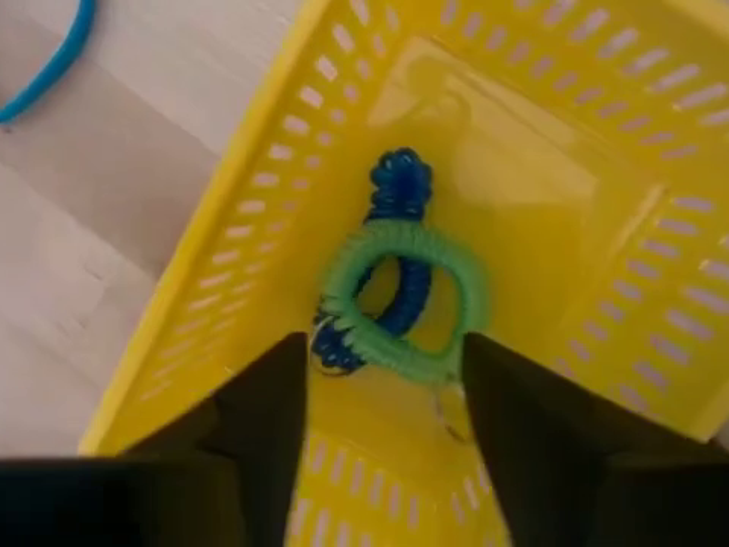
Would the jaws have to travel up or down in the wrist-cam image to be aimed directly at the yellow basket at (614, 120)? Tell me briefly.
Up.
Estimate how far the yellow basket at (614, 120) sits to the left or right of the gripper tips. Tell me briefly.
About 6.1 cm right, I think.
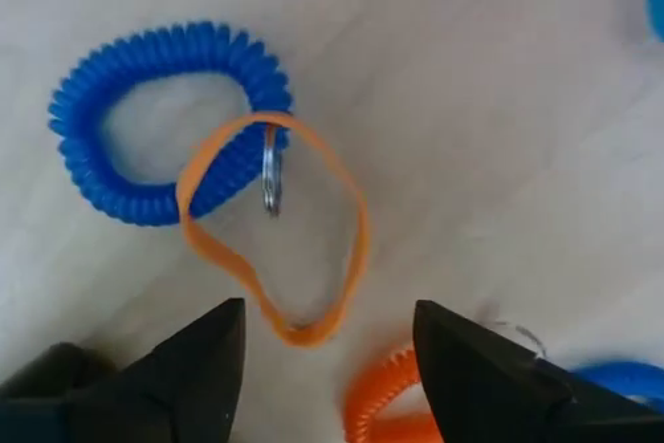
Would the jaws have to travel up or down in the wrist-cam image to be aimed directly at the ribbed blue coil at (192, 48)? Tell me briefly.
Up.
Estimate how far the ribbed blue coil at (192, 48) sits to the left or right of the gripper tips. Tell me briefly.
About 3.3 cm left, I think.
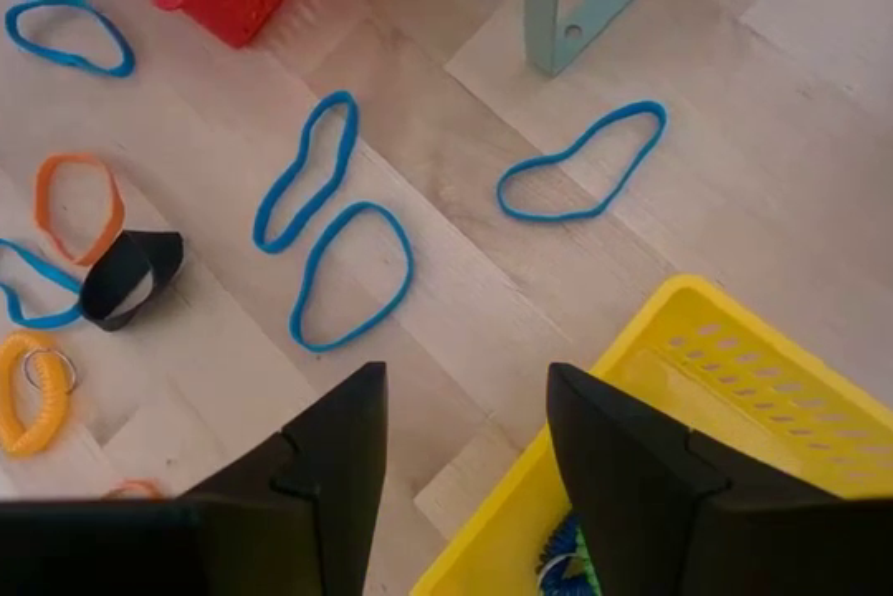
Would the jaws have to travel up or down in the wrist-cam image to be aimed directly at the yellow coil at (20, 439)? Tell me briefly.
Down.
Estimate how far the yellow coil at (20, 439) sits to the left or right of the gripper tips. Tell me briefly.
About 19.8 cm left, I think.
